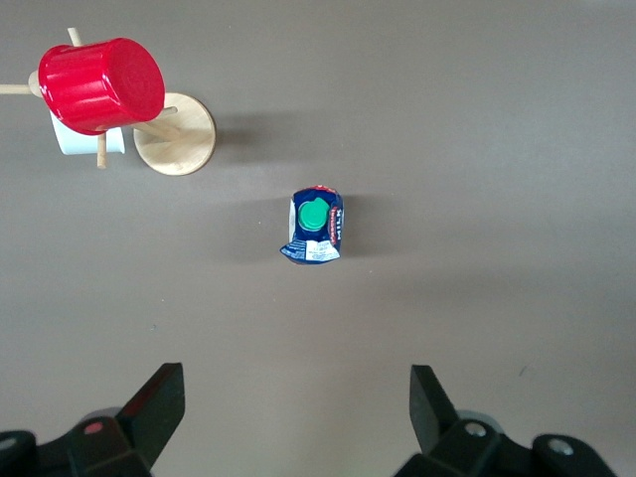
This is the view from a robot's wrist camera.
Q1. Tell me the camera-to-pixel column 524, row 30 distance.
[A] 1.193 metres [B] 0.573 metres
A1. [B] 0.573 metres

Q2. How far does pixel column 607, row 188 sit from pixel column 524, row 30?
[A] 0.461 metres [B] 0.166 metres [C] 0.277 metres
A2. [C] 0.277 metres

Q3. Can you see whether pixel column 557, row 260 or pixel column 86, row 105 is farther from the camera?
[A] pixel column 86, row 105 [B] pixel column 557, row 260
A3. [B] pixel column 557, row 260

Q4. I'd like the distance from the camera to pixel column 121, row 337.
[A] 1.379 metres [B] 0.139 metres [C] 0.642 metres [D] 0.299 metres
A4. [C] 0.642 metres

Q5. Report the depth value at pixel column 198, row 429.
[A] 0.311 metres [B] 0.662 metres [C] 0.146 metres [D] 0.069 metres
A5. [B] 0.662 metres

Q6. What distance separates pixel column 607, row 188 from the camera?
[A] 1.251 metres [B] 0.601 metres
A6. [B] 0.601 metres

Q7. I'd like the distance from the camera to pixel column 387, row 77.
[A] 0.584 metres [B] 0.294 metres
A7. [A] 0.584 metres

